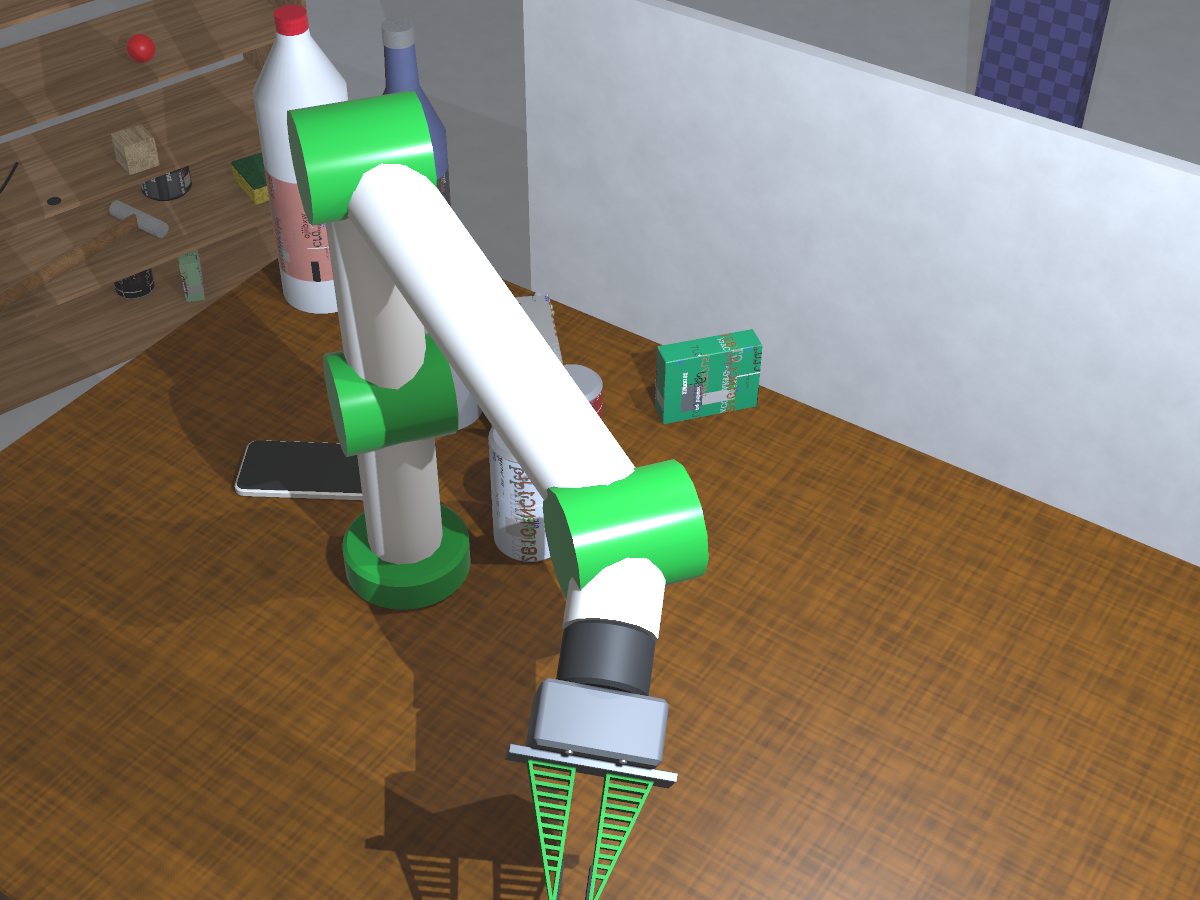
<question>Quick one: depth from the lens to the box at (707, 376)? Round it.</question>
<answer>~153 cm</answer>
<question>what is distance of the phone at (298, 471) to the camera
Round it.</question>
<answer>~149 cm</answer>
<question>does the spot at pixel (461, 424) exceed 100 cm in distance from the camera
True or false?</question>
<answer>true</answer>
